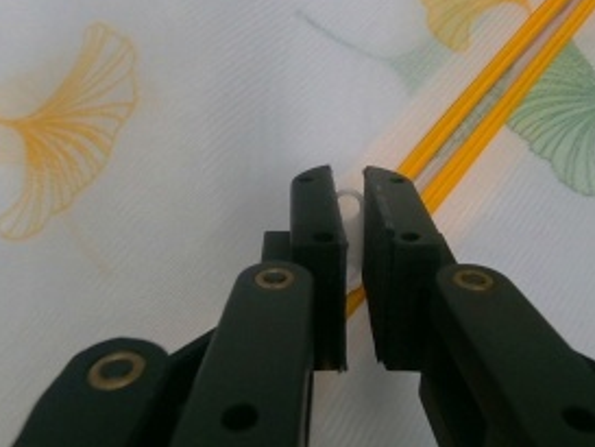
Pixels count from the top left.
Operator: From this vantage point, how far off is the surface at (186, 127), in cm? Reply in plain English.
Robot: From the viewpoint of this photo, the surface at (186, 127) is 12.0 centimetres away.
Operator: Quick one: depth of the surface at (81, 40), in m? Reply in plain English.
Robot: The estimated depth of the surface at (81, 40) from the camera is 0.127 metres.
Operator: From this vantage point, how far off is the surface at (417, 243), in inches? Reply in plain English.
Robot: The surface at (417, 243) sits 3.0 inches from the camera.
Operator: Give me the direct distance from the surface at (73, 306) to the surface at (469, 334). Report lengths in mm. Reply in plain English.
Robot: Between the surface at (73, 306) and the surface at (469, 334), the distance is 85 millimetres.
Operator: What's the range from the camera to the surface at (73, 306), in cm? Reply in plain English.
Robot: The surface at (73, 306) has a depth from the camera of 10.6 centimetres.
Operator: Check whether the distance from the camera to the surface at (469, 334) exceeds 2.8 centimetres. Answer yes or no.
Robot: yes
